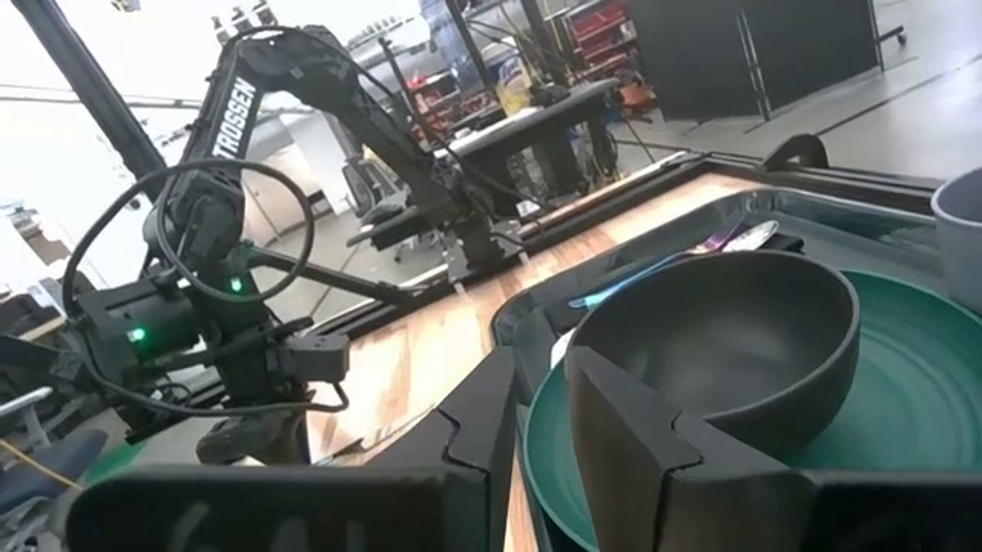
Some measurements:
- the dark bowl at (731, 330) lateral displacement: right 5.7 inches
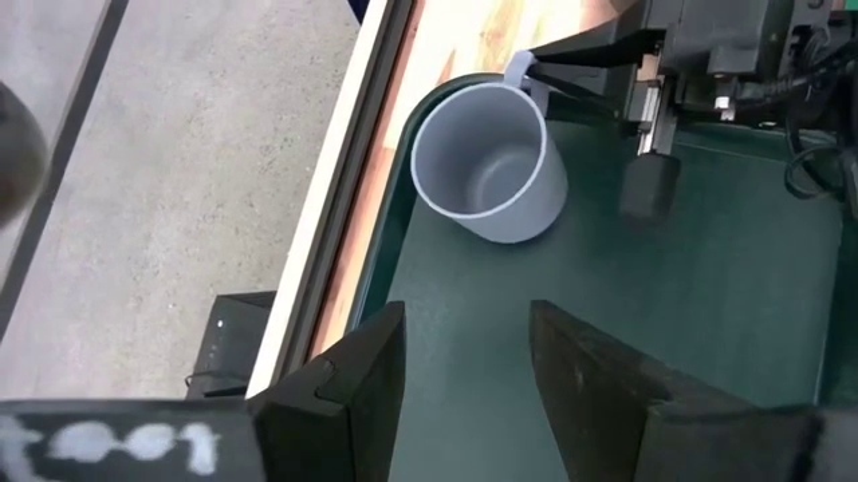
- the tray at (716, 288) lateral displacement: right 7.8 inches
